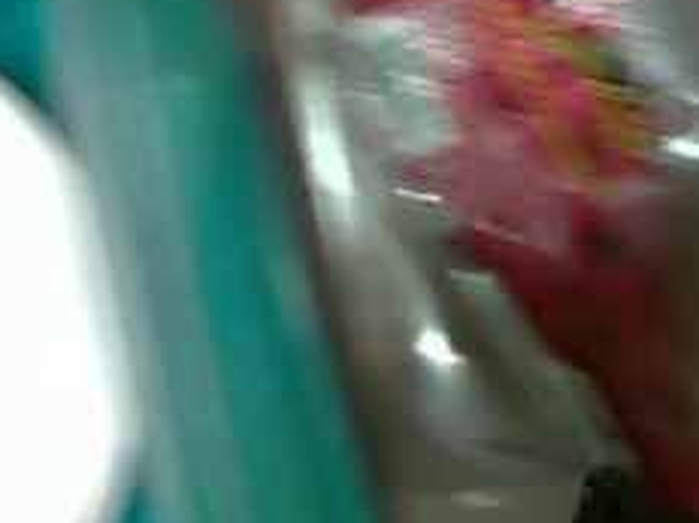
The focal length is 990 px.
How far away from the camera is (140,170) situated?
0.523ft

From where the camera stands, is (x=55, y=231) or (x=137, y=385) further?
(x=55, y=231)

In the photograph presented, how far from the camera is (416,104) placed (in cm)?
24.0

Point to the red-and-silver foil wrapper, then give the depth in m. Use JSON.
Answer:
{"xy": [567, 161], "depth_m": 0.233}

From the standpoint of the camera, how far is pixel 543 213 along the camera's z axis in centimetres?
23.6

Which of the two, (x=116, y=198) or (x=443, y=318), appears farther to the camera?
(x=443, y=318)

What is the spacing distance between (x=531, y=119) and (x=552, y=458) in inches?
3.14

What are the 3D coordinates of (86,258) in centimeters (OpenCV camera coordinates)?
(-6.8, -0.1, 25.0)

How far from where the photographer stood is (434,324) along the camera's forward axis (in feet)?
0.81

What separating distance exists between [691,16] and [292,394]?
129 mm

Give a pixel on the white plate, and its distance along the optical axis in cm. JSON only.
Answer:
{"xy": [7, 388], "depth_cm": 26.6}

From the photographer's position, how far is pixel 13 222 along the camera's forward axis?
0.26m

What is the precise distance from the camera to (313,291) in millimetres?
244

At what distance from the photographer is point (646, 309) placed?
23.5 cm

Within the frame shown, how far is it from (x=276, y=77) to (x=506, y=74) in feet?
0.18

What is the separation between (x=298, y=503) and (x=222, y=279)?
0.06m

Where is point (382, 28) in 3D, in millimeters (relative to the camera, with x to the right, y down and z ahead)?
(8, -57, 239)

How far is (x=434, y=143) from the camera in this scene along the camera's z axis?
0.24m

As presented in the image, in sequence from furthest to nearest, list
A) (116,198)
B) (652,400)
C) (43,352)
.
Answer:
1. (43,352)
2. (652,400)
3. (116,198)
